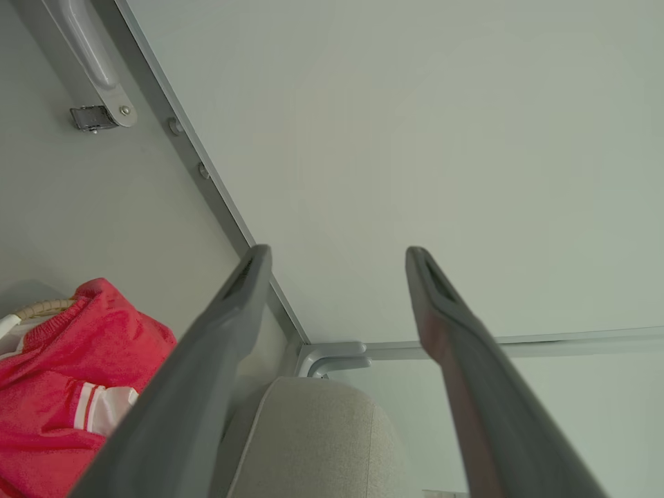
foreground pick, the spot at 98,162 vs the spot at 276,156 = spot at 98,162
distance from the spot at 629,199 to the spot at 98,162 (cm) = 87.1
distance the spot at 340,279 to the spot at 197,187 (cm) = 38.1
